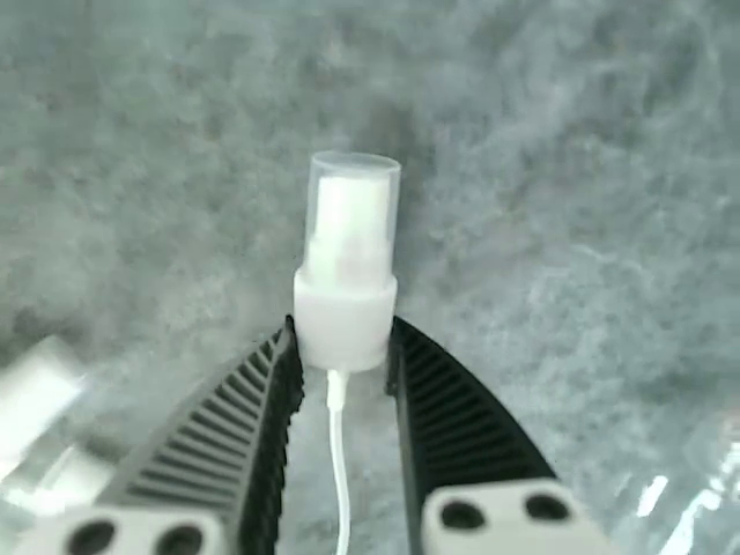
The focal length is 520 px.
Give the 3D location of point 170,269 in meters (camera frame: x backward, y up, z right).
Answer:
(-0.135, 0.003, -0.051)

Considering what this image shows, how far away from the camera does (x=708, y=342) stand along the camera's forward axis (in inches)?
5.57

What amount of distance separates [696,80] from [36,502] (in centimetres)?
21.7

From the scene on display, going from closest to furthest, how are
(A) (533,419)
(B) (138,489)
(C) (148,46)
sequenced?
(B) (138,489) < (C) (148,46) < (A) (533,419)

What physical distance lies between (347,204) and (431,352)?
3.7 cm

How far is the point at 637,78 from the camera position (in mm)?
117

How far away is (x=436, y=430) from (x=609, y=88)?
0.09m

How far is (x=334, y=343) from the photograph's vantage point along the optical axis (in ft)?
0.40

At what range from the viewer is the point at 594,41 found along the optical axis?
114 millimetres

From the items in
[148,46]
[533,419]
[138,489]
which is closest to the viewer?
[138,489]

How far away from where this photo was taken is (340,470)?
159 mm

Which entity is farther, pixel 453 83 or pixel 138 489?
pixel 453 83

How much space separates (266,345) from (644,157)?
0.324 feet

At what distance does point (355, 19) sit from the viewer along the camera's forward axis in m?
0.11

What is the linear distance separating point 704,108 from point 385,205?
0.08 m

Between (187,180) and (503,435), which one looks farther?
(187,180)

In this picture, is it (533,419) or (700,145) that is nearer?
(700,145)

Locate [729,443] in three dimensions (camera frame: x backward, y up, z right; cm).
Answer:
(-15.4, -4.8, 10.6)

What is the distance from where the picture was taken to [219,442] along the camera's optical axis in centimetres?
9.1

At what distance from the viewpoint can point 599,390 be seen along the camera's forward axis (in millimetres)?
147

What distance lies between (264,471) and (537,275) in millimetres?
83

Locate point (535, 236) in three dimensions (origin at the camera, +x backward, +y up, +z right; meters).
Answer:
(-0.131, 0.011, 0.042)

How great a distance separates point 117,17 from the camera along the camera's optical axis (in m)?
0.11
